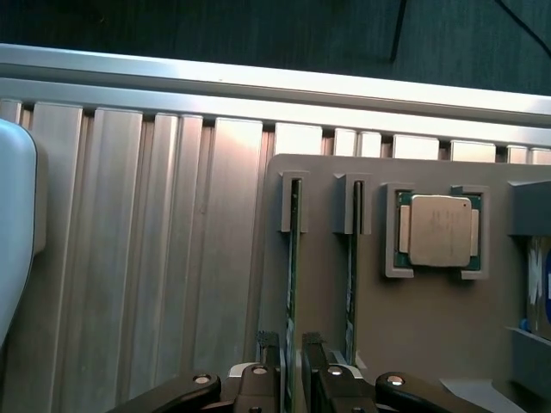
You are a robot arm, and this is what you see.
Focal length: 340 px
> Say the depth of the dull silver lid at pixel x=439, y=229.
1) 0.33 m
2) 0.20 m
2) 0.20 m
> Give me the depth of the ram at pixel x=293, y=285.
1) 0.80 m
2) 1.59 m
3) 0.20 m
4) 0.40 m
3) 0.20 m
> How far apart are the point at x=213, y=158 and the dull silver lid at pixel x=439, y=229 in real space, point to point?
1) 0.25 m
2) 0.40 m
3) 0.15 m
3) 0.15 m
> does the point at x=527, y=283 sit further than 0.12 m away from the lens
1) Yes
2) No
1) Yes
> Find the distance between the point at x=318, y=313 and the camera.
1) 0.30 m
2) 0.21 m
2) 0.21 m
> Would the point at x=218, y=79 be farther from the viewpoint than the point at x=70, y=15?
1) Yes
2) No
2) No
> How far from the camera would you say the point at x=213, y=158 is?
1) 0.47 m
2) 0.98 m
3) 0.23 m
3) 0.23 m
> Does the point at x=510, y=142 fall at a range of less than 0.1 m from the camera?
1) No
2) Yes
1) No
